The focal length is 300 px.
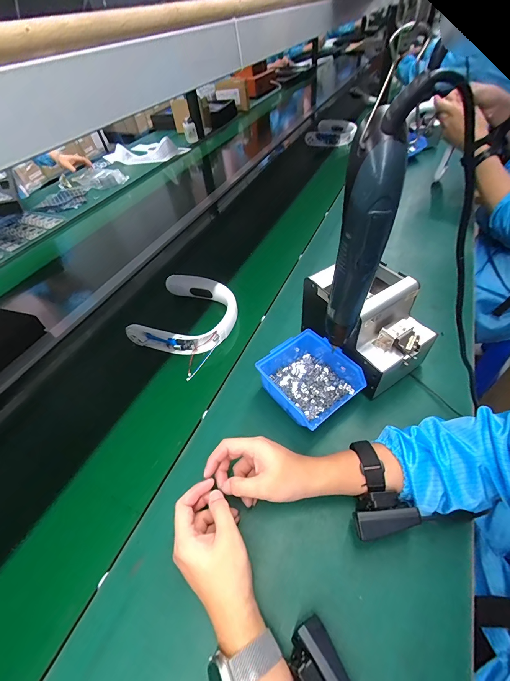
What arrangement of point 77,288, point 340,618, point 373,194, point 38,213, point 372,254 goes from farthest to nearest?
point 77,288, point 38,213, point 340,618, point 372,254, point 373,194

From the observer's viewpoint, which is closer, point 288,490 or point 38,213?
point 288,490

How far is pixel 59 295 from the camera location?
1.760 m

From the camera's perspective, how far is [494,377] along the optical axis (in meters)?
1.069

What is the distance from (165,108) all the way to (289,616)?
2.442m

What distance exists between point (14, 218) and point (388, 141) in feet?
4.765

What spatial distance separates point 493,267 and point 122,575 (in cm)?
104.2

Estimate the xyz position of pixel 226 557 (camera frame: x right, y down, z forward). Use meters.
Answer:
(-0.029, 0.224, 0.307)

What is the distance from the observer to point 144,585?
0.358 m

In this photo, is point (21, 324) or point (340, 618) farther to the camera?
point (21, 324)

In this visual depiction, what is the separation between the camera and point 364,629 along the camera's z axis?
31.8cm

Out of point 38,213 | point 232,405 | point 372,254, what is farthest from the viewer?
point 38,213

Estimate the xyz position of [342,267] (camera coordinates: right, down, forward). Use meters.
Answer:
(0.073, -0.061, 0.246)

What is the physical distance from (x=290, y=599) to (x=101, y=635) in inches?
8.46

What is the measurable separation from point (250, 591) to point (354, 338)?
33.4 cm

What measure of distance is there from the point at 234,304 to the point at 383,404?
1.151 feet

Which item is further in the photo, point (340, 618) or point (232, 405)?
point (232, 405)

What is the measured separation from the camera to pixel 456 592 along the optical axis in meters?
0.323

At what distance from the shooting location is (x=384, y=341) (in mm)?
458

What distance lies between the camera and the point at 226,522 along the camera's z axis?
12.94 inches

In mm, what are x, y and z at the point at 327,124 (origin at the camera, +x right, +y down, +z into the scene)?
(401, -1185, 1636)

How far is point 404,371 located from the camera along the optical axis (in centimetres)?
47.5

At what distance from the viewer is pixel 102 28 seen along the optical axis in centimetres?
20.5
